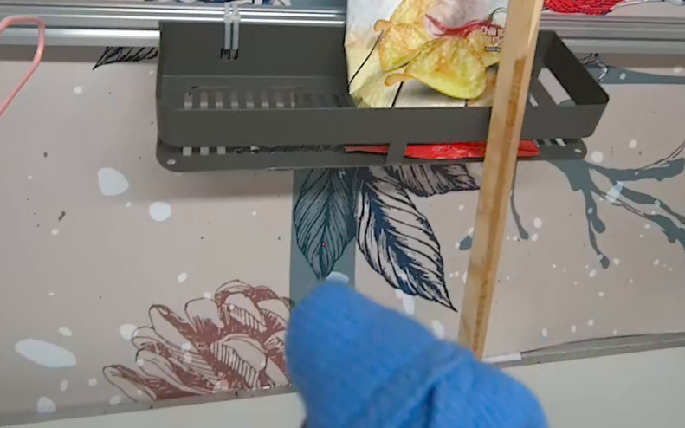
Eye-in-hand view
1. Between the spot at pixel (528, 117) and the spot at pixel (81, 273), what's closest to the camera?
The spot at pixel (528, 117).
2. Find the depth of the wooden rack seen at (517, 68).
45.1 centimetres.
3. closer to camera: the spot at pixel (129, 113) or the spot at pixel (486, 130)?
The spot at pixel (486, 130).
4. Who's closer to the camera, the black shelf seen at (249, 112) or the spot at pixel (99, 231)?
The black shelf seen at (249, 112).
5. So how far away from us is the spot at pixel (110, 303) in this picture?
68.7 centimetres.
